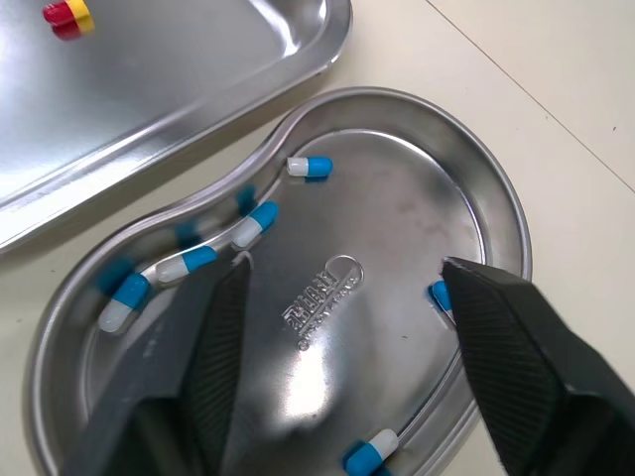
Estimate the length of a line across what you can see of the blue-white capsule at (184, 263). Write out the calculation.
Actual size: about 2.0 cm
Edges: (157, 275), (215, 251)
Apparent size = sqrt((215 - 157)^2 + (275 - 251)^2) = 63 px
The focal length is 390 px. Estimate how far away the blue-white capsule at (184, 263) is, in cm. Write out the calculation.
Distance from the camera = focal length * actual size / apparent size = 390 * 2.0 / 63 = 12.4 cm
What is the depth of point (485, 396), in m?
0.079
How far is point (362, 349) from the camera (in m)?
0.140
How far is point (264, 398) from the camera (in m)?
0.128
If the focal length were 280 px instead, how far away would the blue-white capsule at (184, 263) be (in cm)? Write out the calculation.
Distance from the camera = focal length * actual size / apparent size = 280 * 2.0 / 63 = 8.9 cm
